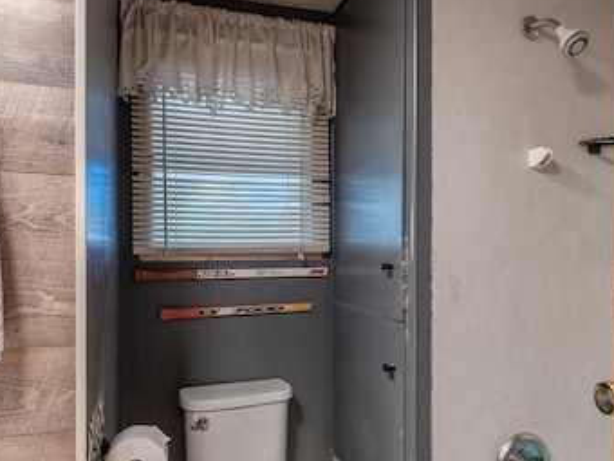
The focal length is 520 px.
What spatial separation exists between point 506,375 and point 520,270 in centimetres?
33

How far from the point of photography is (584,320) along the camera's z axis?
155cm

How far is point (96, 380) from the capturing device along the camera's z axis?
1.33 meters

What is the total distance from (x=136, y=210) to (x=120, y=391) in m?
0.69

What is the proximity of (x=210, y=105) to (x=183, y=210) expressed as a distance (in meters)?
0.43

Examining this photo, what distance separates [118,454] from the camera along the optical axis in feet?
4.23

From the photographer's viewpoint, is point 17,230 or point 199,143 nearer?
point 17,230

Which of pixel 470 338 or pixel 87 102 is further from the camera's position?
pixel 470 338

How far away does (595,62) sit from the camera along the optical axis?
159 cm

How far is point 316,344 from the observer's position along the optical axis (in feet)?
7.35

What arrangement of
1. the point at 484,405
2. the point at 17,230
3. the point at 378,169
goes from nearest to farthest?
the point at 17,230 < the point at 484,405 < the point at 378,169

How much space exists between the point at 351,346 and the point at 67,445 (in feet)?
3.60

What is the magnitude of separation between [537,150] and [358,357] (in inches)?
38.3

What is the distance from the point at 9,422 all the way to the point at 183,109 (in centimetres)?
138

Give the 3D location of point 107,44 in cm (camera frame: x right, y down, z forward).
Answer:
(-57, -55, 171)

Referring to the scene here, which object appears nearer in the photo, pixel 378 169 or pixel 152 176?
pixel 378 169

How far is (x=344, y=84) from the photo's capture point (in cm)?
215

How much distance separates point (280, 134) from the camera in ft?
7.38

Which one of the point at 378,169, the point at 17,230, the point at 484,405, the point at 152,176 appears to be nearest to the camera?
the point at 17,230

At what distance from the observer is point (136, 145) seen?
7.10 ft

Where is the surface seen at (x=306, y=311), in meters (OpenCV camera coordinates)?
(0.01, 0.35, 2.24)

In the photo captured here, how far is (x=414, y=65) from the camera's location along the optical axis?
1492 mm

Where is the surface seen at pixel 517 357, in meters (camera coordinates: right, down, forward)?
(0.65, 0.39, 1.50)
